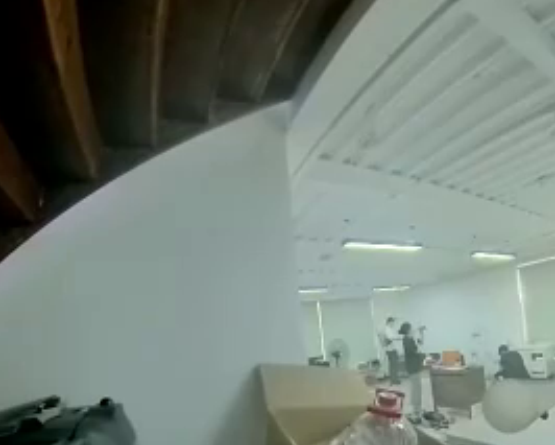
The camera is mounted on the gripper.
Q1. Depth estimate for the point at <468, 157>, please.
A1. 240.8 cm

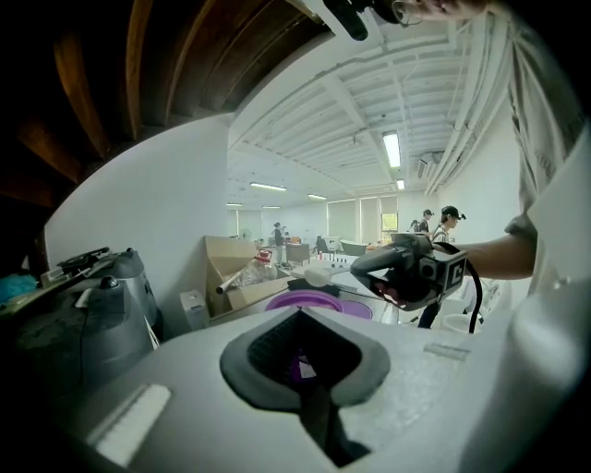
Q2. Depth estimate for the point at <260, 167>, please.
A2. 299.5 cm

